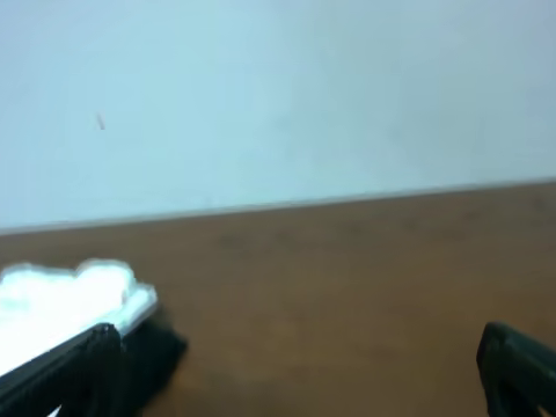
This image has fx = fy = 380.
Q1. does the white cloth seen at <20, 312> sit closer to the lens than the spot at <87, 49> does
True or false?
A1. True.

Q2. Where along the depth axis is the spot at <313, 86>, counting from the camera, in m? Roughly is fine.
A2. 0.59 m.

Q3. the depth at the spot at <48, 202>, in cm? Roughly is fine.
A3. 63 cm.

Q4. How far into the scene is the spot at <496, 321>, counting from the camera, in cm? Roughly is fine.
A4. 39 cm.

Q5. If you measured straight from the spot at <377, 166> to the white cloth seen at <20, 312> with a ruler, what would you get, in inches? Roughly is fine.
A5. 21 in.

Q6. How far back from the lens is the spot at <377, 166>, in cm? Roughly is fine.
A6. 66 cm.

